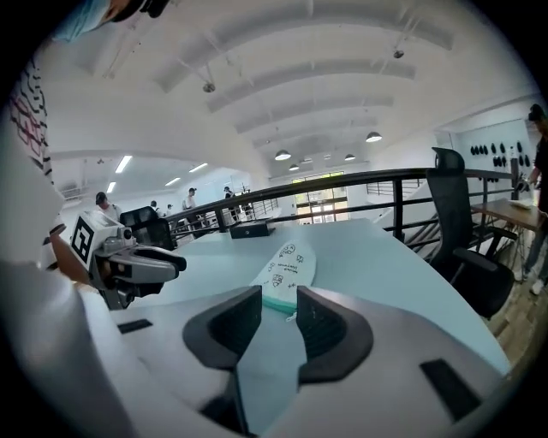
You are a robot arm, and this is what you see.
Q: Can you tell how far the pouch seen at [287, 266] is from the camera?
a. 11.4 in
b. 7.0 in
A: a
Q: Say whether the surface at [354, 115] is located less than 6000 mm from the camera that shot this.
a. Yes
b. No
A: a
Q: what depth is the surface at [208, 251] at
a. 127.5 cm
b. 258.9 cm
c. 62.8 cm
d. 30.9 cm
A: c
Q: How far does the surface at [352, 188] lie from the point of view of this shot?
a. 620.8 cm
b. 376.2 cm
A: a
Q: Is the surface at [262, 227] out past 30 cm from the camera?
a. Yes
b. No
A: a
